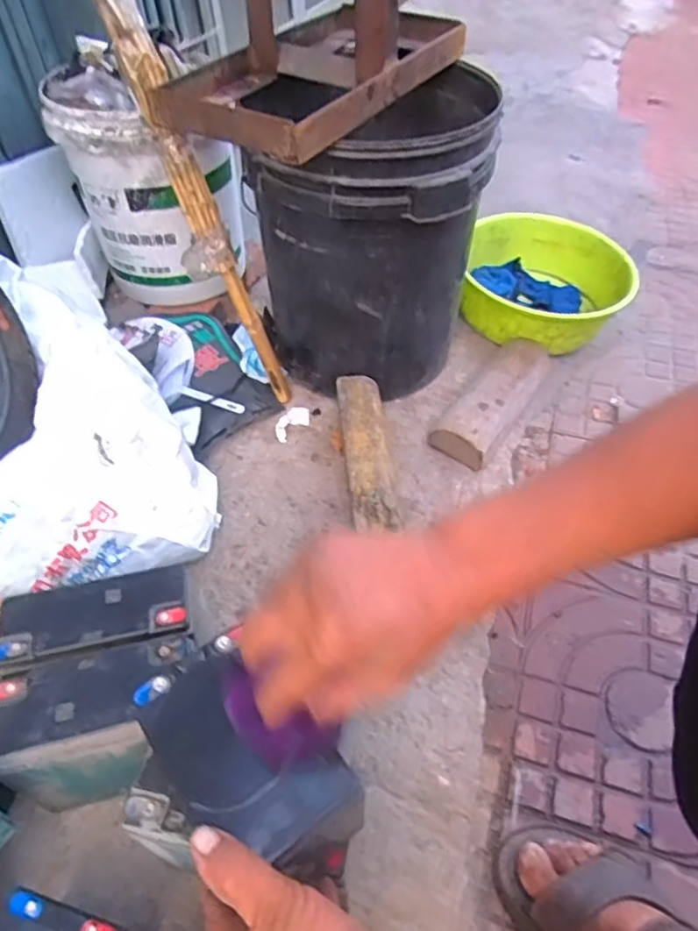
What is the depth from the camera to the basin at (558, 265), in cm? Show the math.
Edges: (462, 283), (640, 283)
Real size parallel to the image plane ≈ 33.0 cm
Apparent size = 640 - 462 = 178 px
Focal length ≈ 610 px
Distance from the camera = focal length · real size / apparent size = 610 · 33.0 / 178 = 113.1 cm
